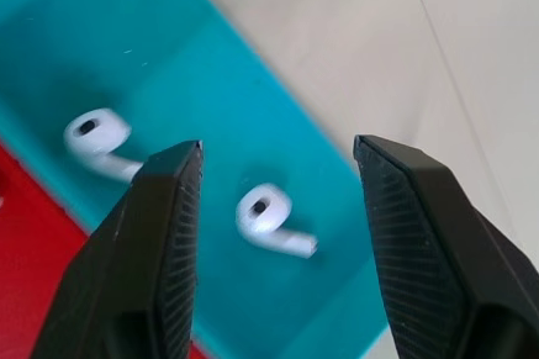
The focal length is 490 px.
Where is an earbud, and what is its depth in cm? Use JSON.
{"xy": [264, 207], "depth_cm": 20.4}
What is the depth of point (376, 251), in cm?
9.0
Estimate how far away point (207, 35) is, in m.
0.210
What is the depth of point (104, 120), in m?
0.181
